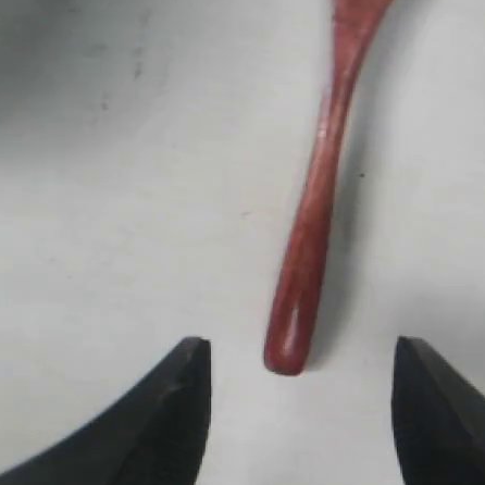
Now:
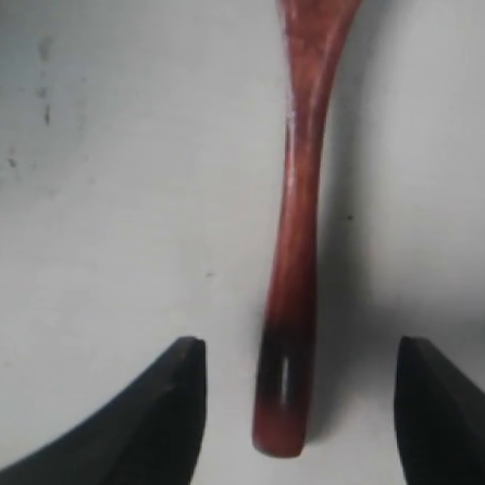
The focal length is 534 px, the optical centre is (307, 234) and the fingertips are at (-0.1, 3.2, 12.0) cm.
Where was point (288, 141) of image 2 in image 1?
[323, 103]
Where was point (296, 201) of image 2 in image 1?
[324, 151]
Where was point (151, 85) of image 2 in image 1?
[220, 53]
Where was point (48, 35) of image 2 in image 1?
[149, 6]
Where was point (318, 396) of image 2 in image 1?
[320, 328]
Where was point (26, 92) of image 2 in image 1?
[126, 50]
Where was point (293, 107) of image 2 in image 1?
[331, 75]
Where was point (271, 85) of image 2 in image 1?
[312, 61]
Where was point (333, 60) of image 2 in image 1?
[366, 42]
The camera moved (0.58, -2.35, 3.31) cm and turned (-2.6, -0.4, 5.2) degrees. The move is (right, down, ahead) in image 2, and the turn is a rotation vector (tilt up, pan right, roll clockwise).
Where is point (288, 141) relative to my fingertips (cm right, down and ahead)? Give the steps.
Match in image 1: (323, 103)
Lens distortion: small
Corrected for the turn = (323, 103) rotated by (2.6, 0.4, -5.2) degrees = (314, 76)
Shift in y = 76 - 141 = -65 px
Pixels from centre = 76 - 234 = -158 px
Depth = (focal length * move down - pixels from centre * move ahead) / shift = (534 * (-2.35) - (-158) * 3.31) / (-65) = (-1254.9 - (-522.98)) / (-65) = -731.92 / (-65) = 11.3 cm
Right of the camera = (x - centre x) * depth / focal length = (288 - 307) * 11.3 / 534 = -0.4 cm
Down from the camera = (y - centre y) * depth / focal length = (141 - 234) * 11.3 / 534 = -2.0 cm
Offset = (right, down, depth) - fingertips = (-0.4, -2.0, 11.3) - (-0.1, 3.2, 12.0) = (-0.3, -5.2, -0.7) cm
Between the fingers? no
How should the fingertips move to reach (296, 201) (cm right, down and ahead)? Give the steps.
Match in image 1: (324, 151)
Lens distortion: small
Corrected for the turn = (324, 151) rotated by (2.6, 0.4, -5.2) degrees = (319, 125)
Shift in y = 125 - 201 = -76 px
Pixels from centre = 125 - 234 = -109 px
Depth = (focal length * move down - pixels from centre * move ahead) / shift = (534 * (-2.35) - (-109) * 3.31) / (-76) = (-1254.9 - (-360.79)) / (-76) = -894.11 / (-76) = 11.8 cm
Right of the camera = (x - centre x) * depth / focal length = (296 - 307) * 11.8 / 534 = -0.2 cm
Down from the camera = (y - centre y) * depth / focal length = (201 - 234) * 11.8 / 534 = -0.7 cm
Offset = (right, down, depth) - fingertips = (-0.2, -0.7, 11.8) - (-0.1, 3.2, 12.0) = (-0.1, -3.9, -0.2) cm
Between the fingers? no
